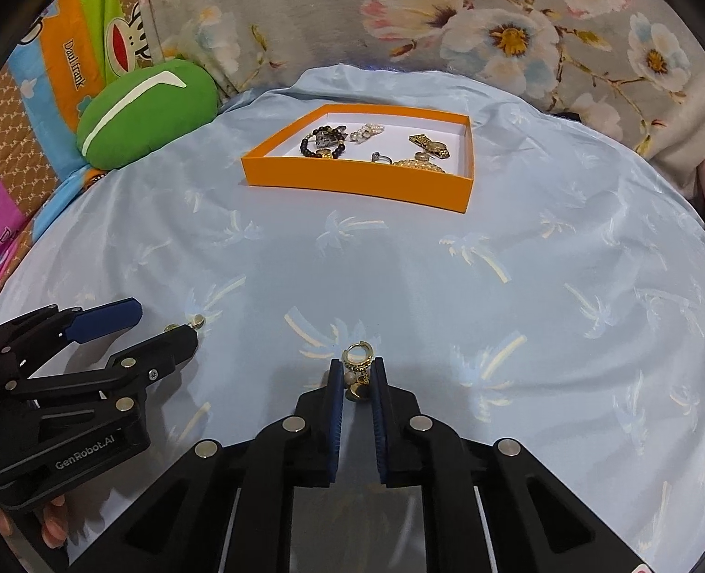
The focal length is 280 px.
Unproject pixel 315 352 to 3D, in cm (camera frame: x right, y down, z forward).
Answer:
(-1.8, 3.2, 13.6)

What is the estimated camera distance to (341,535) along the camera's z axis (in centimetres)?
7.9

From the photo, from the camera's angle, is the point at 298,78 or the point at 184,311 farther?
the point at 298,78

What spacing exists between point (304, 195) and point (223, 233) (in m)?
0.076

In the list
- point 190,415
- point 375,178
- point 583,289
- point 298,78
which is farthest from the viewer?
point 298,78

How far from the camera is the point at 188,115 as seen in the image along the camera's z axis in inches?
17.60

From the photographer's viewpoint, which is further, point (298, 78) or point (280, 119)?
point (298, 78)

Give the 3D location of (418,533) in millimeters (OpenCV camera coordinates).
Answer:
(25, 95, 77)

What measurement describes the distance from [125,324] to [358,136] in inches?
12.07

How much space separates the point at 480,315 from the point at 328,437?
4.26 inches

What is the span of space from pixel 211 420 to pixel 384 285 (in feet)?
0.386

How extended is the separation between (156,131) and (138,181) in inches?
7.81

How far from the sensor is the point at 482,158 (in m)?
0.280

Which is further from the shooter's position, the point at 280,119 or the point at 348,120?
the point at 280,119

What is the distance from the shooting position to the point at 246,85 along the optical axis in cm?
50.3

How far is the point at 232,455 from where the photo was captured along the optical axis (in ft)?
0.215

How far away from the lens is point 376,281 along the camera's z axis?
6.52 inches

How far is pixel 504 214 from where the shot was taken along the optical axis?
0.208 metres

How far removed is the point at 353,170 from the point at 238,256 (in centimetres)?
11.0

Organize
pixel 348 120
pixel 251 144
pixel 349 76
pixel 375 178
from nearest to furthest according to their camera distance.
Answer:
pixel 375 178, pixel 251 144, pixel 348 120, pixel 349 76

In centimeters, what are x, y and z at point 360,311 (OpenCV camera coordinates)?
(0.4, 1.3, 15.1)

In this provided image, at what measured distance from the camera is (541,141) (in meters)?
0.296

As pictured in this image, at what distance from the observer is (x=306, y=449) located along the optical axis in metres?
0.070
